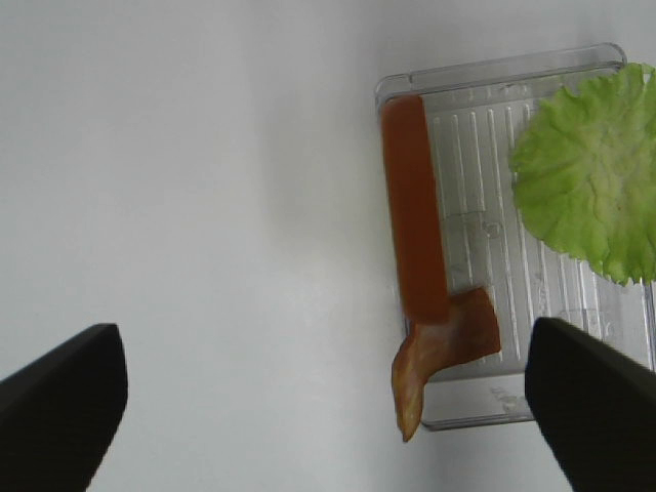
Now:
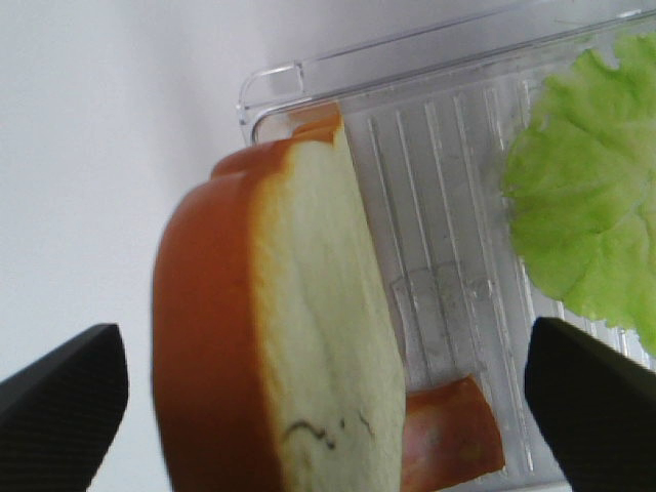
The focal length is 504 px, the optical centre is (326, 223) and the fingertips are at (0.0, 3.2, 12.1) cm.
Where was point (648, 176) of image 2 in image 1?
[593, 157]
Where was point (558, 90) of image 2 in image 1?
[545, 109]
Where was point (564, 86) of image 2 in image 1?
[548, 106]
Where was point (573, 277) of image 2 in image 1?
[550, 224]
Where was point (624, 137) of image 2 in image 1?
[580, 135]
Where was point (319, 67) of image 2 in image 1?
[420, 77]
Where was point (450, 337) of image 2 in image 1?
[470, 261]
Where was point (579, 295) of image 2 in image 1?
[553, 236]
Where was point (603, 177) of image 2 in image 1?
[568, 159]
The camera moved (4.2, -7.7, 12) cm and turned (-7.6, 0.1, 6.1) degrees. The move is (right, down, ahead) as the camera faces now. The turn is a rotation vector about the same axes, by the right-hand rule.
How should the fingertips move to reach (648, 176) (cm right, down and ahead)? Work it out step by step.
In image 1: (593, 157)
Lens distortion: small
Corrected for the turn = (593, 157) rotated by (7.6, -0.1, -6.1) degrees = (588, 58)
Shift in y = 58 - 176 = -118 px
Pixels from centre = 58 - 223 = -165 px
Depth = (focal length * move down - pixels from centre * move ahead) / shift = (504 * (-7.7) - (-165) * 12) / (-118) = (-3880.8 - (-1980)) / (-118) = -1900.8 / (-118) = 16.1 cm
Right of the camera = (x - centre x) * depth / focal length = (648 - 326) * 16.1 / 504 = 10.3 cm
Down from the camera = (y - centre y) * depth / focal length = (176 - 223) * 16.1 / 504 = -1.5 cm
From the fingertips = (right, down, depth) - fingertips = (10.3, -1.5, 16.1) - (0.0, 3.2, 12.1) = (10.3, -4.7, 4.0) cm
Between the fingers? no
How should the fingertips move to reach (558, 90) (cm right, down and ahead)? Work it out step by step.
In image 1: (545, 109)
Lens distortion: small
Corrected for the turn = (545, 109) rotated by (7.6, -0.1, -6.1) degrees = (536, 12)
Shift in y = 12 - 90 = -78 px
Pixels from centre = 12 - 223 = -211 px
Depth = (focal length * move down - pixels from centre * move ahead) / shift = (504 * (-7.7) - (-211) * 12) / (-78) = (-3880.8 - (-2532)) / (-78) = -1348.8 / (-78) = 17.3 cm
Right of the camera = (x - centre x) * depth / focal length = (558 - 326) * 17.3 / 504 = 8.0 cm
Down from the camera = (y - centre y) * depth / focal length = (90 - 223) * 17.3 / 504 = -4.6 cm
From the fingertips = (right, down, depth) - fingertips = (8.0, -4.6, 17.3) - (0.0, 3.2, 12.1) = (8.0, -7.8, 5.2) cm
Between the fingers? no
